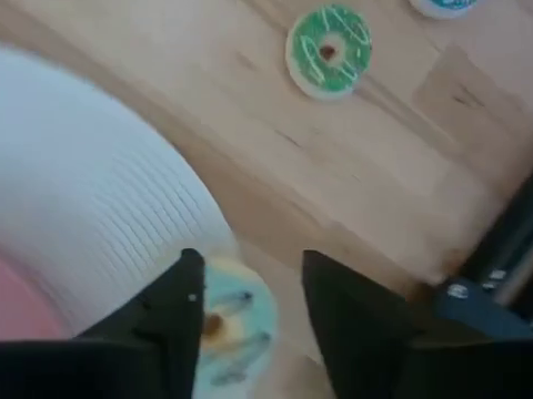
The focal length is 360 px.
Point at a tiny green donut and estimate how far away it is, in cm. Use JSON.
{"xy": [328, 44], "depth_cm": 19.7}
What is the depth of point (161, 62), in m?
0.202
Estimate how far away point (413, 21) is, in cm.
21.7
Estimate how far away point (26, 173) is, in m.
0.200
